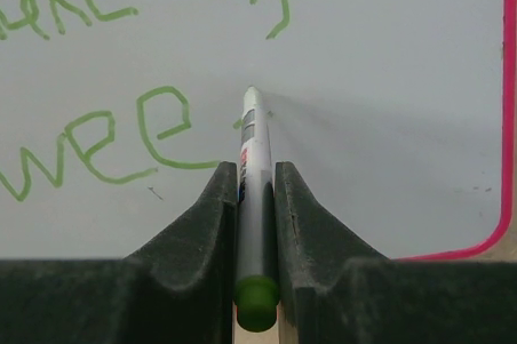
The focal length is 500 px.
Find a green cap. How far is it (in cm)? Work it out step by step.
Position in the image: (255, 290)
Edges: (256, 277), (256, 332)
Size in pixels = 332 - 277 = 55 px
Physical size ~ 1.0 cm
Depth = focal length * physical size / size in pixels = 500 * 1.0 / 55 = 9.1 cm
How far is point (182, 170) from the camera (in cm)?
24.8
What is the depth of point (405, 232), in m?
0.262
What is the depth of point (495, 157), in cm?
24.6
